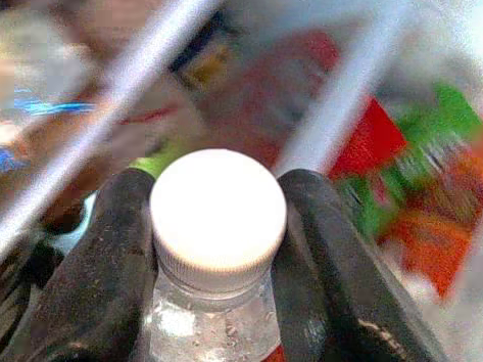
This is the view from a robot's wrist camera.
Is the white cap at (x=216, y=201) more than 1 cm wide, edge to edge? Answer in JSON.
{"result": true}
